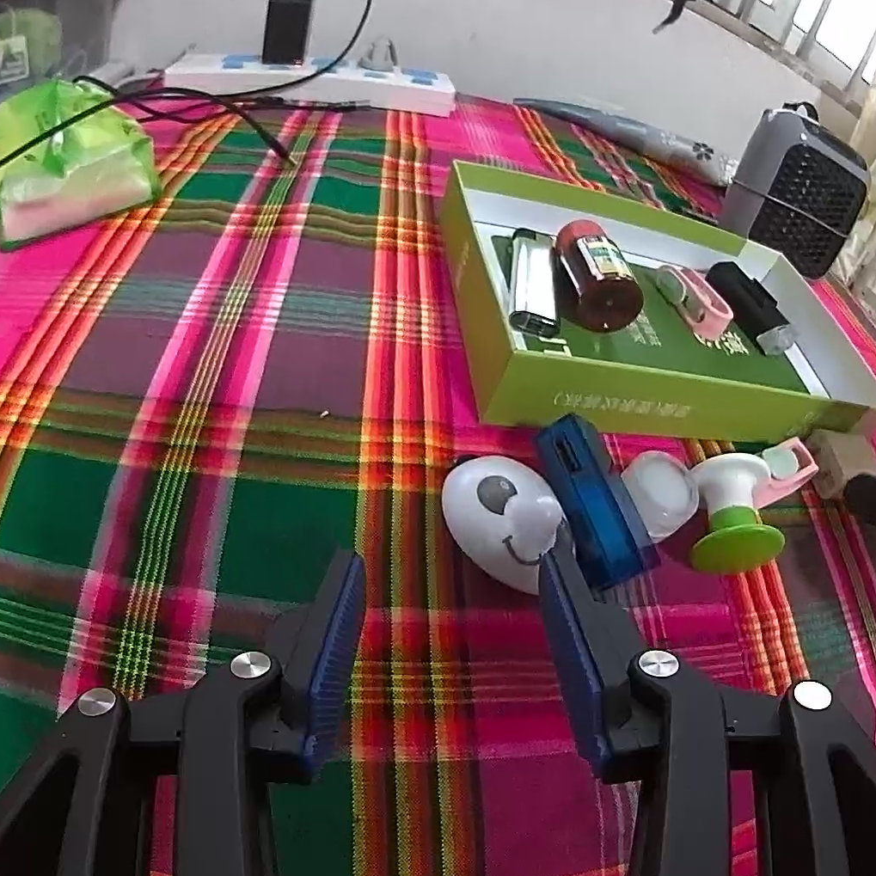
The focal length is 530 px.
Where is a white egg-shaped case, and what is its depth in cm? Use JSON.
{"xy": [502, 521], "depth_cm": 13.4}
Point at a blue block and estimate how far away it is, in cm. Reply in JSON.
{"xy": [591, 505], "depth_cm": 14.6}
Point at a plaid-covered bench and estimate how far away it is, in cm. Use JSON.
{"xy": [124, 390], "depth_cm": 15.6}
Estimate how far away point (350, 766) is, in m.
0.105
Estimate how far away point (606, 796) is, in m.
0.111
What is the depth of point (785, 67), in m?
0.544
